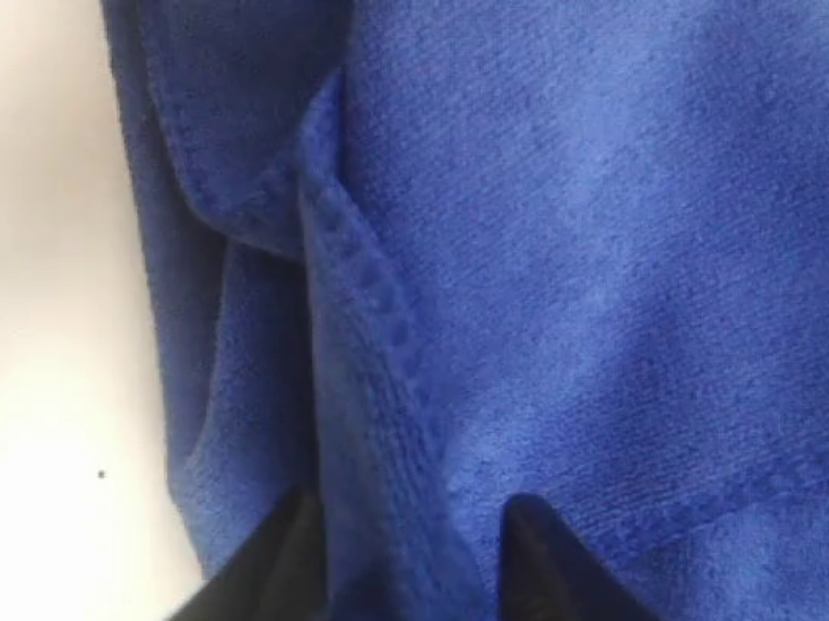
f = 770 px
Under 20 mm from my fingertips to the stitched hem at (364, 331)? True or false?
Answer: False.
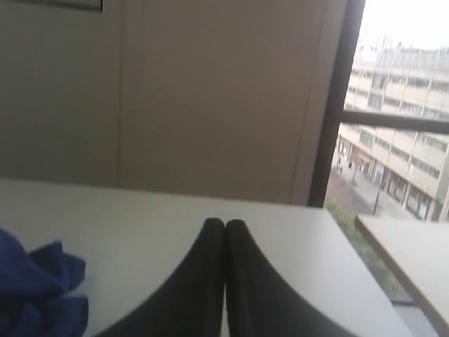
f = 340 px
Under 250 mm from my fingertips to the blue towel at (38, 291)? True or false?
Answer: False.
